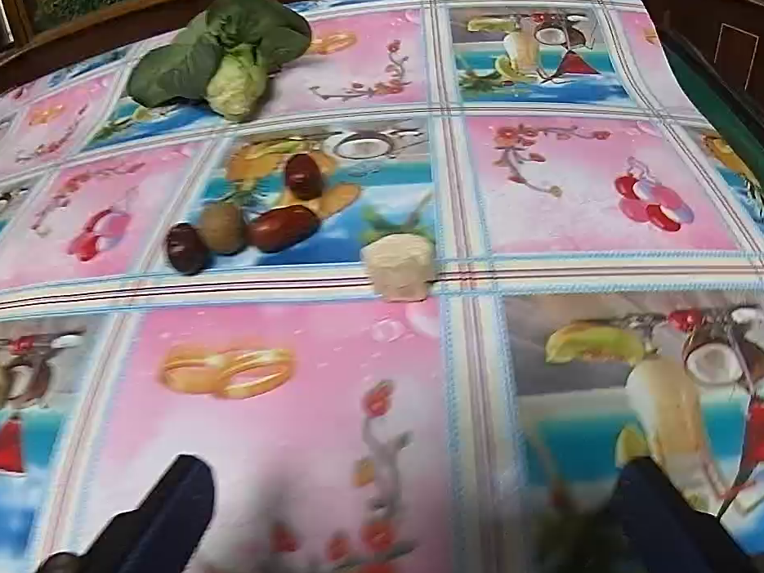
Q1. If the photo is rotated 180 degrees, on which side of the pale chunk does the brown round fruit at (223,226) appear, right or left?
A1. Right

Q2. Which is nearer the right edge of the frame, the brown round fruit at (223,226) or the pale chunk?
A2. The pale chunk

